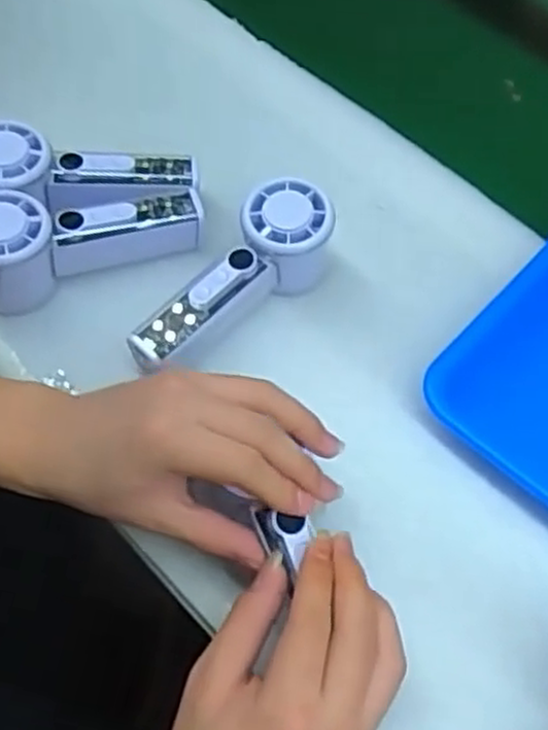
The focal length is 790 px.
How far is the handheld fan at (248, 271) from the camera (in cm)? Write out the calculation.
Endpoints: (309, 182), (145, 373)
Physical size ≈ 15.9 cm
Size in pixels = √((309 − 145)² + (373 − 182)²) = 252 px
Distance = focal length × physical size ÷ size in pixels = 790 × 15.9 ÷ 252 = 49.8 cm
